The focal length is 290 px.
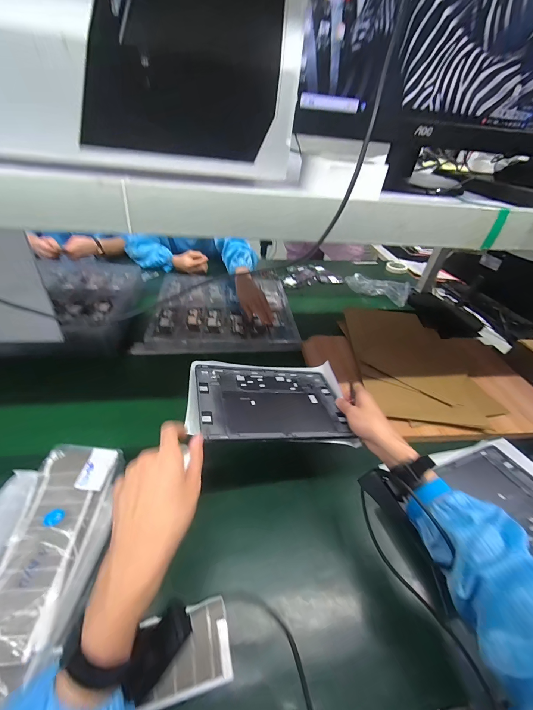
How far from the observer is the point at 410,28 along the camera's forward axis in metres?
0.358

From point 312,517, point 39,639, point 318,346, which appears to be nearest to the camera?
point 39,639

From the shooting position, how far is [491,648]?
0.289 meters

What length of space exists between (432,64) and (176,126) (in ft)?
1.185

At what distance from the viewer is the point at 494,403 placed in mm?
692

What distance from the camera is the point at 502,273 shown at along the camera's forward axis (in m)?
1.026

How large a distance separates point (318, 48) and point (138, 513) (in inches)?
22.13

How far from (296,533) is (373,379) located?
403mm

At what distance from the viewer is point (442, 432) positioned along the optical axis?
2.027 ft

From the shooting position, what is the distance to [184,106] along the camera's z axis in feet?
0.914

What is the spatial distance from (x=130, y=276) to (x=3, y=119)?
0.665 m

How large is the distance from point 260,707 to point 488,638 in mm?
266

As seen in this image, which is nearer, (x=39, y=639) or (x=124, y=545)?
(x=124, y=545)

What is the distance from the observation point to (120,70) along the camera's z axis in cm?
25.3

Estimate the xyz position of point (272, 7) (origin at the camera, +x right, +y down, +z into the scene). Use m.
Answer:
(0.005, -0.293, 0.241)

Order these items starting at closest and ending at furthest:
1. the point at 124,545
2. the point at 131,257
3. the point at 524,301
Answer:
the point at 124,545
the point at 524,301
the point at 131,257

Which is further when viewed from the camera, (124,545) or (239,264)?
(239,264)

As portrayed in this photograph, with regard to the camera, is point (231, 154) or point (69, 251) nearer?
point (231, 154)

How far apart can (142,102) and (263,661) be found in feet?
2.107

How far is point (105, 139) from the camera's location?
0.291 meters

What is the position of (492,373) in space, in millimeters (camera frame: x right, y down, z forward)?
(638, 51, 809)

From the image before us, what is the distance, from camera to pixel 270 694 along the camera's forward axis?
34.1 cm

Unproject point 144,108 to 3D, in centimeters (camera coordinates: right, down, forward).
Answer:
(-11.8, -23.7, 27.6)
